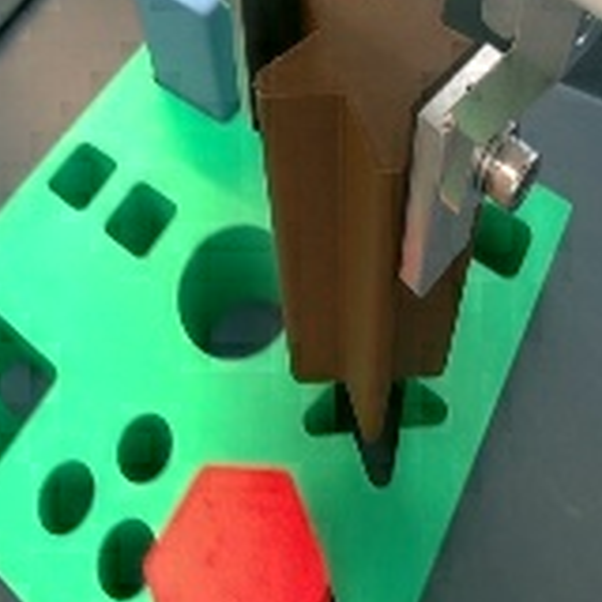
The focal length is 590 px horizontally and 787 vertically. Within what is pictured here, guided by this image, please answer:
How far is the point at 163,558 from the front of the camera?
6.52 inches

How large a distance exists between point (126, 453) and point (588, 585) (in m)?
0.200

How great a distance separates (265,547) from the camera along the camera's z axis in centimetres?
16.5

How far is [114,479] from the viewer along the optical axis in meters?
0.229

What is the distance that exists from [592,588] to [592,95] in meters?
0.227

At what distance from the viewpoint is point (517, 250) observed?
0.278m

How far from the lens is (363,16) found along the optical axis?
13.4 cm

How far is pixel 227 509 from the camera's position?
170 millimetres

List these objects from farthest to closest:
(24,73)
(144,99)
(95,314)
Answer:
1. (24,73)
2. (144,99)
3. (95,314)

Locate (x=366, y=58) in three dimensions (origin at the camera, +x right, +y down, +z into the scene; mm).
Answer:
(14, -40, 127)

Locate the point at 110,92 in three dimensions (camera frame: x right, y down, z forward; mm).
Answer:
(-101, -83, 312)

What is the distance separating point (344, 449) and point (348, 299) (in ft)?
0.260

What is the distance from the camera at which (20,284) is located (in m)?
0.268

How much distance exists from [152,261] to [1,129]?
179 mm

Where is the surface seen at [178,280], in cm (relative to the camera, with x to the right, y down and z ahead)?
(-5.4, -0.7, 26.3)

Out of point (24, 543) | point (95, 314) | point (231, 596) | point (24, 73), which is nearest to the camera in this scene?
point (231, 596)

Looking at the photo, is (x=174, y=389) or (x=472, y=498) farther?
(x=472, y=498)

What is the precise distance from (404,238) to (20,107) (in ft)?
1.118

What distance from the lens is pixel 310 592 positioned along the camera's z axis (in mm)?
160

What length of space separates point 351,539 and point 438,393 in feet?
0.184

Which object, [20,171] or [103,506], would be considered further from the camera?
[20,171]

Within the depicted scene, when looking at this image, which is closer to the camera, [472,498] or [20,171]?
[472,498]

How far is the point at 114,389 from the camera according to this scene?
9.60 inches
